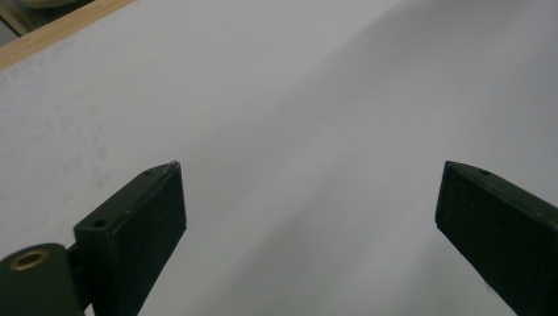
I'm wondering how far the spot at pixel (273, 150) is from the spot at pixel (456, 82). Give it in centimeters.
13.6 cm.
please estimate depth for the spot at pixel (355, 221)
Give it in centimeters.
15.4 cm.
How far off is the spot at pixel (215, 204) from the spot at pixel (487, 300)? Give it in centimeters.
14.3 cm.
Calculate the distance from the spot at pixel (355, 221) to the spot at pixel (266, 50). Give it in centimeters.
15.6 cm.
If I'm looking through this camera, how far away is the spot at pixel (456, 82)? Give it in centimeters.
19.6 cm.
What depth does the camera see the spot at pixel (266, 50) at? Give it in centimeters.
23.5 cm.
